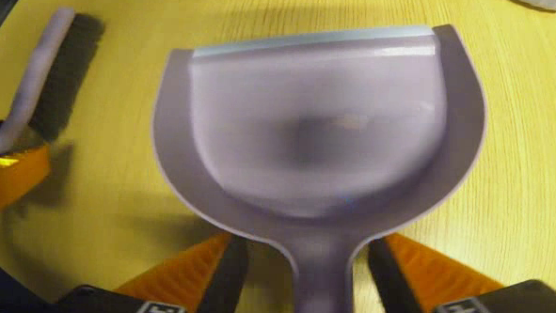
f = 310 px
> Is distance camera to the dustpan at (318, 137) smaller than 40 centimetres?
Yes
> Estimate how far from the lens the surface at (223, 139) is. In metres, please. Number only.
0.192
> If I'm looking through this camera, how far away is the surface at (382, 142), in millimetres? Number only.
173
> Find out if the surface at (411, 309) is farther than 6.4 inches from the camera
No
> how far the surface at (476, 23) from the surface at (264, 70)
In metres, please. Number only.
0.179
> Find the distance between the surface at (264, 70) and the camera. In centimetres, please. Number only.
18.5
